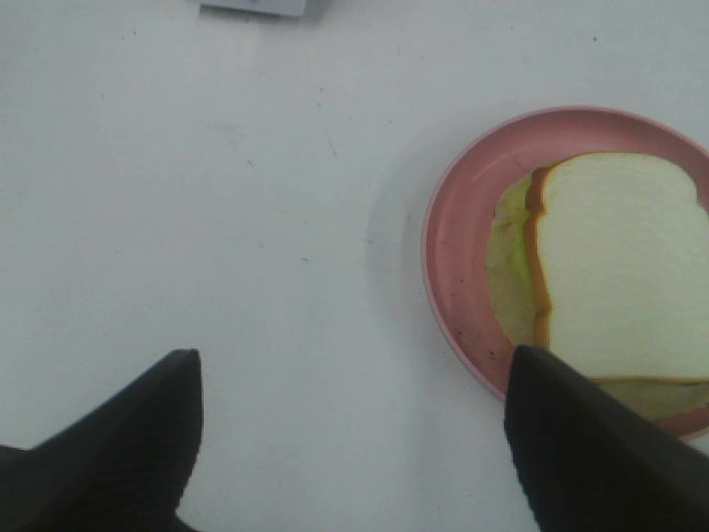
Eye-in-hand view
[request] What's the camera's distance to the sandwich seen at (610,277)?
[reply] about 0.303 m
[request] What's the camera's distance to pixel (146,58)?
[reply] about 0.420 m
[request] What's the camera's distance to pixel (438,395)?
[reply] about 0.332 m
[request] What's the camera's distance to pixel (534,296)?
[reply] about 0.311 m
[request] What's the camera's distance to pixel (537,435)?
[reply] about 0.105 m
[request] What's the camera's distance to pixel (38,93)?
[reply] about 0.410 m
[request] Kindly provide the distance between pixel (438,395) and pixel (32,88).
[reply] about 0.362 m
